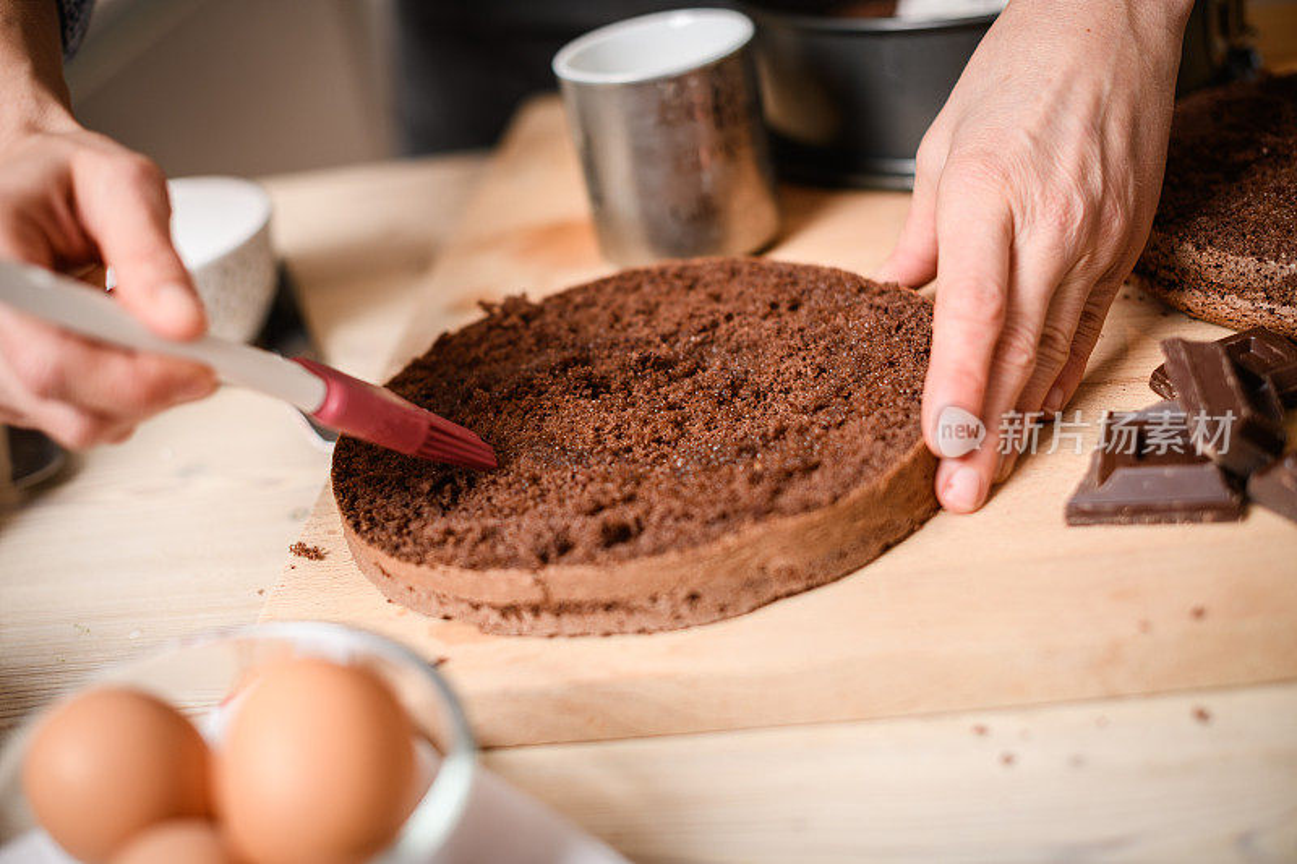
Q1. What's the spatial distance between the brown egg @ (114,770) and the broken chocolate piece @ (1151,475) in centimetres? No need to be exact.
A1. Approximately 29 centimeters

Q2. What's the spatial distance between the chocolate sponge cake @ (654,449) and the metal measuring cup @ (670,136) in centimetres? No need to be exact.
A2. Approximately 18 centimeters

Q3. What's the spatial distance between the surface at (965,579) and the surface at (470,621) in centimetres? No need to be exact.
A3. Approximately 15 centimeters

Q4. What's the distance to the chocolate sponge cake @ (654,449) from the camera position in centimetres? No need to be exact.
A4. Approximately 46 centimeters

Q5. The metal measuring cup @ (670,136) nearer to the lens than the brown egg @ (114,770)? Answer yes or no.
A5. No

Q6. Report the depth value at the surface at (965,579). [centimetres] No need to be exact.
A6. Approximately 42 centimeters

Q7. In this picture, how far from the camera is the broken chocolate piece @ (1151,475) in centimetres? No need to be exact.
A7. Approximately 42 centimeters

